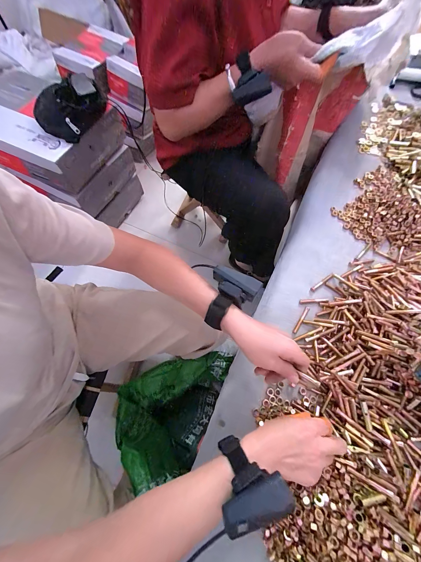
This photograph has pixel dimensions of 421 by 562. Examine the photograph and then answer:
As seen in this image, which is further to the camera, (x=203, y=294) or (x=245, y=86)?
(x=245, y=86)

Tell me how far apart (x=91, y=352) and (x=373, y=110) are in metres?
0.975

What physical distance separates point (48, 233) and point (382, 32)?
0.676 meters

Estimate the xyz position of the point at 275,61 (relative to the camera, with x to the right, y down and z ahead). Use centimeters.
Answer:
(12.4, -41.7, 44.0)

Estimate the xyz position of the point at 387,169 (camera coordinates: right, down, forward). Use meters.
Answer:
(0.455, -0.286, 0.592)

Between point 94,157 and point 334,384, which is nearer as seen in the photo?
point 334,384

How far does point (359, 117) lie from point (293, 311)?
0.639 metres

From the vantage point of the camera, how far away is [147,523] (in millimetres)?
235

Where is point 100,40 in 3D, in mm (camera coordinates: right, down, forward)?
(-466, -1015, 976)

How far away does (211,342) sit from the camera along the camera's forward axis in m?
0.431

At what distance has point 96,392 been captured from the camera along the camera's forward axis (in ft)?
1.677

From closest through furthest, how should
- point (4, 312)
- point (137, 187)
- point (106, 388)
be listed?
1. point (4, 312)
2. point (106, 388)
3. point (137, 187)

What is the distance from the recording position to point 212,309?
1.032 feet

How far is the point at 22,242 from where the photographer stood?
0.235 meters

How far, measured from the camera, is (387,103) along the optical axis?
68.2 cm

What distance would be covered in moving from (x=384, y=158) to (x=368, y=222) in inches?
9.07

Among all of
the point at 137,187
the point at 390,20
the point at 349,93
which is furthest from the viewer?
the point at 137,187

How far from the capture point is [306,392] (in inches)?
15.41

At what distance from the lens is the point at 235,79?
453 millimetres

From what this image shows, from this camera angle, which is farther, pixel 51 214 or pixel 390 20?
pixel 390 20

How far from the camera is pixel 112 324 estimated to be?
443mm

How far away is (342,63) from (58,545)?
0.795m

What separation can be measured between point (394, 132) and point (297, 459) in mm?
817
